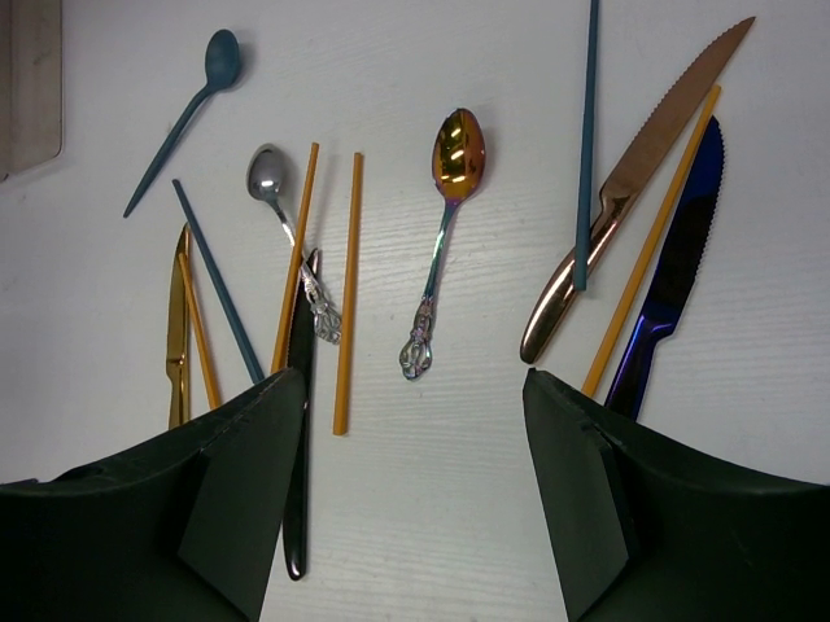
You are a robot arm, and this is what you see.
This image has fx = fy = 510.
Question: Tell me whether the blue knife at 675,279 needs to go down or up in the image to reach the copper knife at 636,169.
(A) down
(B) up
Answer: B

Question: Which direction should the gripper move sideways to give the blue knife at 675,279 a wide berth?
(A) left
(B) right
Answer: A

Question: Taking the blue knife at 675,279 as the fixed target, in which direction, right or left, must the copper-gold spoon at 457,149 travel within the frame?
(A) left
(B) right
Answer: B

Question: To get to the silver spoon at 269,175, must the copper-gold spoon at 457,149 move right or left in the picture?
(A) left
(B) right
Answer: A

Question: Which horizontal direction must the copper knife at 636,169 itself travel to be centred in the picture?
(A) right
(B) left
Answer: B

